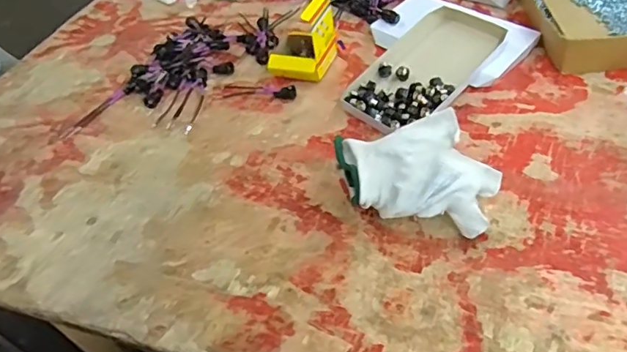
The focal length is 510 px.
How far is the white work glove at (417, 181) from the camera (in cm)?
40.4
